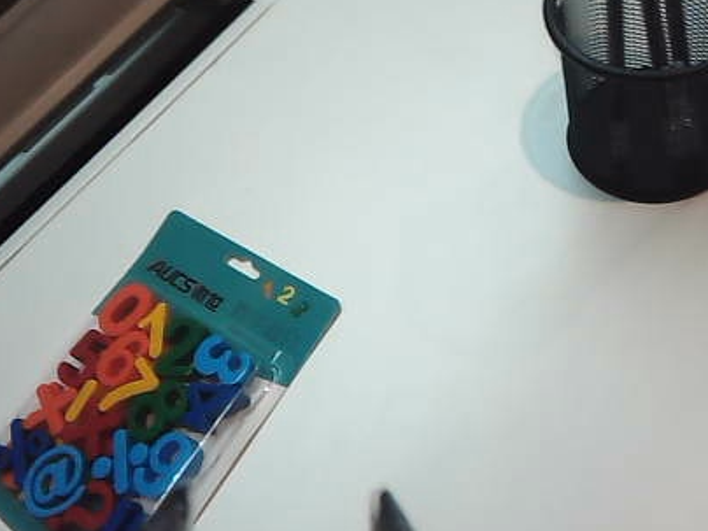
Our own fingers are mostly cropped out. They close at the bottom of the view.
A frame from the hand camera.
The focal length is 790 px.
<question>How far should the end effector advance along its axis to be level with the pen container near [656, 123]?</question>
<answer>Approx. 9.7 inches</answer>
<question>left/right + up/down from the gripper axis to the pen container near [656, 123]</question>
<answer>5.2 inches right, 2.1 inches down</answer>
